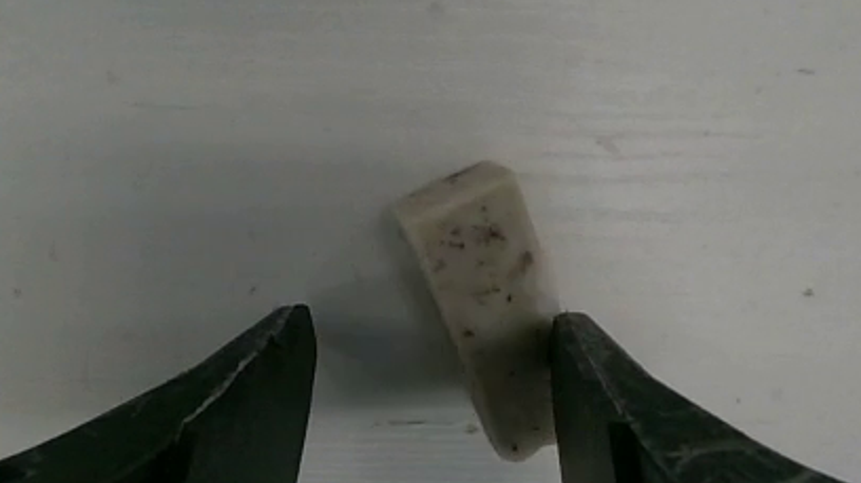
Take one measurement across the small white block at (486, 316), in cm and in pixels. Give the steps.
Real size: about 2.0 cm
Edge pixels: (450, 332), (551, 290)
Size in pixels = sqrt((551 - 450)^2 + (332 - 290)^2) = 109 px
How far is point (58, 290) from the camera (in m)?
0.147
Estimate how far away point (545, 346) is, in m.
0.147
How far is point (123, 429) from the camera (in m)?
0.091
